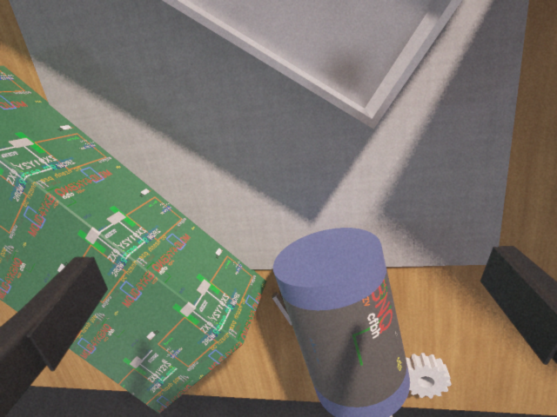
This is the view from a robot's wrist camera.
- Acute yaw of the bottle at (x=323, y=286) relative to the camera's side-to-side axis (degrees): 73
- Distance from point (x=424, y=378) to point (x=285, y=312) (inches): 5
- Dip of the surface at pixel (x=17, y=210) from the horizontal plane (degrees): 0
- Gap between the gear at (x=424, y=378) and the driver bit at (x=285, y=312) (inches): 4
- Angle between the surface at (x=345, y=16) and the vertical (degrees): 90
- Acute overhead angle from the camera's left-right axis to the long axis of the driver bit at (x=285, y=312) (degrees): 59
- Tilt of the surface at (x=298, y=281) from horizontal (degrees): 89
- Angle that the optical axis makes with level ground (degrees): 65
